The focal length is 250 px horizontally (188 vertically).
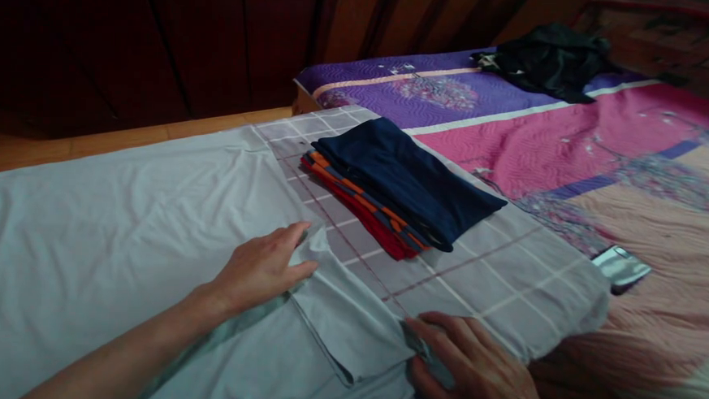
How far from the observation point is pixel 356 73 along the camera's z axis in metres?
1.016

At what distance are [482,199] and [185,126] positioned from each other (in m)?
1.579

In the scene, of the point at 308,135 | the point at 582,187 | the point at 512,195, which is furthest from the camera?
the point at 582,187

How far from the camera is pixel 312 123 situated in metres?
0.509

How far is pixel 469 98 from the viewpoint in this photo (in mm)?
1076

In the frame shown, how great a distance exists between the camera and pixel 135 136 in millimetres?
1175

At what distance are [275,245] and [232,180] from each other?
0.185m

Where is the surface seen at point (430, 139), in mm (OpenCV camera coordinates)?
(237, -257, 867)

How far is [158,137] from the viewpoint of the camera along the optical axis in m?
1.202

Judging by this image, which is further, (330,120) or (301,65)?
(301,65)

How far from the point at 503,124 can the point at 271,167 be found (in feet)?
3.104

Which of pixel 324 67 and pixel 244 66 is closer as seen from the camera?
pixel 324 67

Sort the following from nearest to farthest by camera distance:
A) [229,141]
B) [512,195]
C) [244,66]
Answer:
[229,141], [512,195], [244,66]

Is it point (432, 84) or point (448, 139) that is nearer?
point (448, 139)

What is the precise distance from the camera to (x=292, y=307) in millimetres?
307

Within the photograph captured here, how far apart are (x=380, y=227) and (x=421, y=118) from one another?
28.20 inches

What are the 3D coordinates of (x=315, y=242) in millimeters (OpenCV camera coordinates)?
(-52, 72, 342)

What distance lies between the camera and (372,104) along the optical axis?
89.8 cm

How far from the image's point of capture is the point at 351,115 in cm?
55.4

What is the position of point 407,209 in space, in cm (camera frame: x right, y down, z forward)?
(6.4, 1.5, 36.3)

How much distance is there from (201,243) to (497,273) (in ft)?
1.283

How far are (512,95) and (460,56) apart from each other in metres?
0.412

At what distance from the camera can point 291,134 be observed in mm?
470
